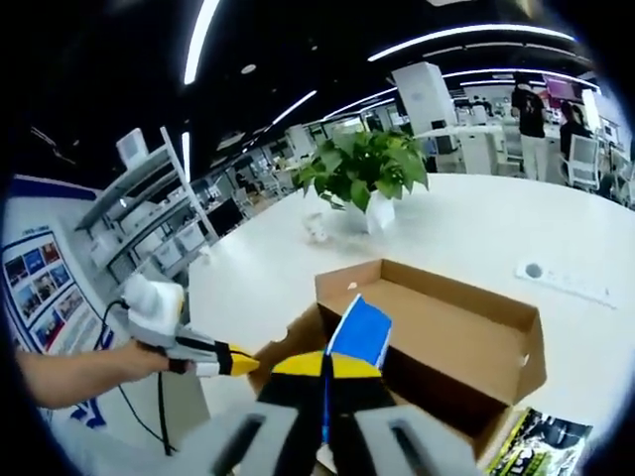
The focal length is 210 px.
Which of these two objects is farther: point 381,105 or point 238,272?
point 381,105

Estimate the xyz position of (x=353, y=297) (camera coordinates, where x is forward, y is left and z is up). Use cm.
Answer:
(32.3, -4.3, -6.5)

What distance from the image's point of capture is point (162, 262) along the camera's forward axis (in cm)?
163.7

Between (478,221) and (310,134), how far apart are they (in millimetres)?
6386

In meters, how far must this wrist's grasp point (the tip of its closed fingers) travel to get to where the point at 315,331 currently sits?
0.202

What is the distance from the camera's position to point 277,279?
1.957 ft

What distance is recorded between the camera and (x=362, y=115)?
17.041 feet

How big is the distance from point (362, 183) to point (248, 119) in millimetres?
5483

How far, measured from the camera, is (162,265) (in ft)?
5.467

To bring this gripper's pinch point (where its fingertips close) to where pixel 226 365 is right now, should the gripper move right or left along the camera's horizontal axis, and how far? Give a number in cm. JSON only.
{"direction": "left", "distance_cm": 13.7}

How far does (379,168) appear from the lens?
492 millimetres

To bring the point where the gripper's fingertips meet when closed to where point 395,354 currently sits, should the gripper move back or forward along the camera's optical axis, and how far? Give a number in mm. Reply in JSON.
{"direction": "forward", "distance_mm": 76}

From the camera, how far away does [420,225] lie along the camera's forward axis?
543 millimetres

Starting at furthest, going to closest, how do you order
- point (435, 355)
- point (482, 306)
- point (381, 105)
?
point (381, 105), point (482, 306), point (435, 355)

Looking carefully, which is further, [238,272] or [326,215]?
[326,215]

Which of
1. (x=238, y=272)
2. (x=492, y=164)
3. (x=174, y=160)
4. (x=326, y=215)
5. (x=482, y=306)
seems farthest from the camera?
(x=492, y=164)

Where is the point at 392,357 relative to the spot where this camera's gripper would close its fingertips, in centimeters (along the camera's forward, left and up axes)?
(8.5, -6.4, -6.2)

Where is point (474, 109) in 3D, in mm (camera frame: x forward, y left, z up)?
(3000, -3399, 3357)

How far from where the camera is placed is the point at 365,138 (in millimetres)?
455

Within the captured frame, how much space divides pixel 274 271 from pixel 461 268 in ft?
1.723

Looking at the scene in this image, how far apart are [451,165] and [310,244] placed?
410.6 cm

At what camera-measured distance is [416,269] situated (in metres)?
0.328

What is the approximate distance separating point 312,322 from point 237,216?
2.583m

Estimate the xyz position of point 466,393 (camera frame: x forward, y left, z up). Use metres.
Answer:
(0.131, -0.131, -0.129)

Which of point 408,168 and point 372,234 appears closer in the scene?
point 408,168

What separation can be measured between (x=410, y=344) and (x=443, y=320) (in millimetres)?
78

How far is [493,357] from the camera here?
15.7cm
